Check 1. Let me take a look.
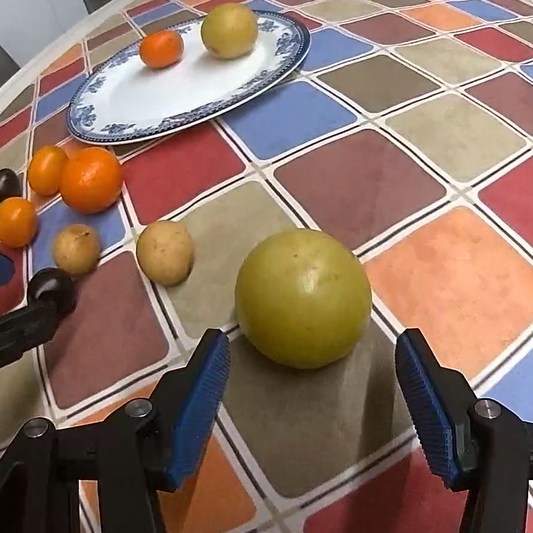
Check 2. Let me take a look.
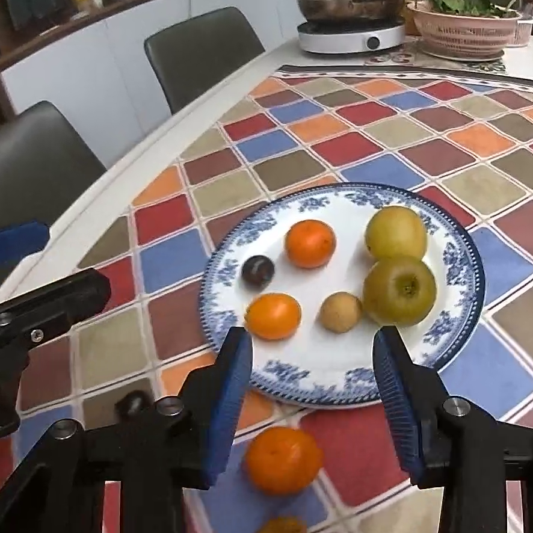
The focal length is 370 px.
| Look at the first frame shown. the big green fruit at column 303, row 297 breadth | 47 mm |
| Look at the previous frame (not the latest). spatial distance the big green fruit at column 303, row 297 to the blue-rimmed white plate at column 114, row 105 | 253 mm |
